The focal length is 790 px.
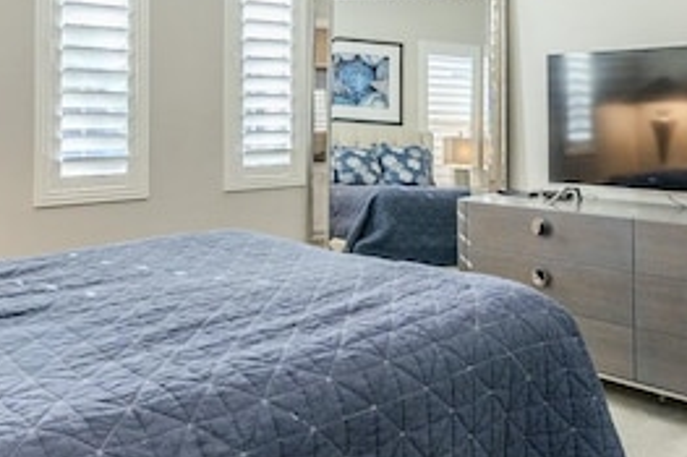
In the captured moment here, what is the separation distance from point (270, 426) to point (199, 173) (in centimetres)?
283

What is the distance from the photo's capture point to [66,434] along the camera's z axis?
3.94 ft

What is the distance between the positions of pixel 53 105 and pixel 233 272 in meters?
1.75

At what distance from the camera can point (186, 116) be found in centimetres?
397

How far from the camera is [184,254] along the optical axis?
246cm

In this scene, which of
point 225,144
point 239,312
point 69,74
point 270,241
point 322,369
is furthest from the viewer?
point 225,144

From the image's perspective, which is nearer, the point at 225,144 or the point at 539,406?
the point at 539,406

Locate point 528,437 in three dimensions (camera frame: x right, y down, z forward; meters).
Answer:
(0.41, 0.45, 1.86)

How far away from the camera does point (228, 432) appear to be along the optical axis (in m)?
1.32

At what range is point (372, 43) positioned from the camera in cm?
447

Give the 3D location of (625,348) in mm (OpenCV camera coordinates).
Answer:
(1133, 460, 3312)

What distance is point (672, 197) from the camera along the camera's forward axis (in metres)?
3.57

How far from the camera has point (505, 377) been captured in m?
1.81

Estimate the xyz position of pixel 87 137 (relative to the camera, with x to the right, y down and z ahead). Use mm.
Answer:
(-1184, -433, 3610)

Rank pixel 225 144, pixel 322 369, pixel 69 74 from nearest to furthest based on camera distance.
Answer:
pixel 322 369, pixel 69 74, pixel 225 144

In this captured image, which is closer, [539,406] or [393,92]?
[539,406]

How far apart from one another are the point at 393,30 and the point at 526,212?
1.48 metres

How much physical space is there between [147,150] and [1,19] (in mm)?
906

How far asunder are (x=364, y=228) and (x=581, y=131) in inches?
54.2

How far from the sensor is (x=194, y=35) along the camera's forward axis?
3932mm

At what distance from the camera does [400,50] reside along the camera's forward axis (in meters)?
4.44

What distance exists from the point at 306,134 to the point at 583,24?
162cm

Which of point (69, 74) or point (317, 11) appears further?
point (317, 11)
